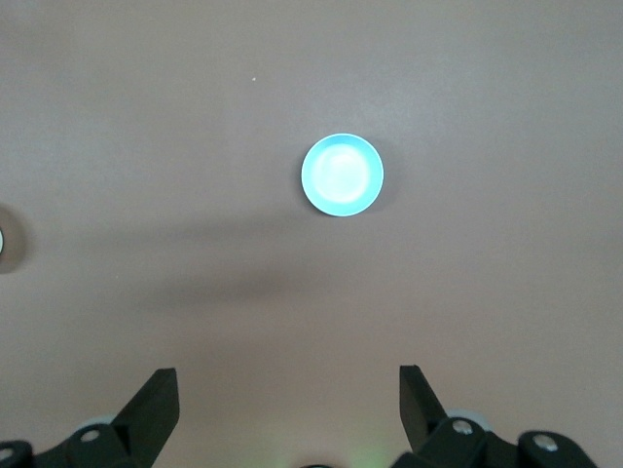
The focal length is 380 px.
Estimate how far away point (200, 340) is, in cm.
65.9
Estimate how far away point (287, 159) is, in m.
0.595
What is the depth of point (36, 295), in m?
0.647
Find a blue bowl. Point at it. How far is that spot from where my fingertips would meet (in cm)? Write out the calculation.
Where the fingertips would meet: pixel (289, 372), depth ≈ 16.4 cm
Blue bowl: pixel (343, 166), depth ≈ 59.1 cm
Forward = object depth − fingertip depth = 59.1 − 16.4 = 42.7 cm
Right of the fingertips ≈ 5.6 cm
Down from the fingertips ≈ -16.8 cm
Straight-line distance = √(forward² + right² + down²) = √(42.7² + 5.6² + (-16.8)²) = 46.2 cm
